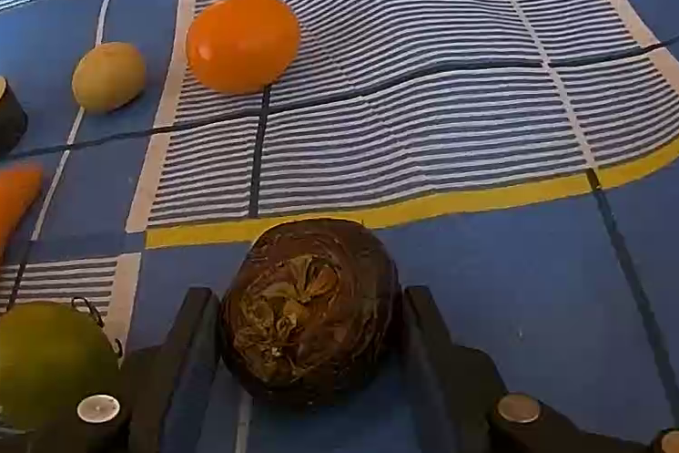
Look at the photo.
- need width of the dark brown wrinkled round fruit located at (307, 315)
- Approx. 3.5 cm.
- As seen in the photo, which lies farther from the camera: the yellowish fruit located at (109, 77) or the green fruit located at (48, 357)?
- The yellowish fruit.
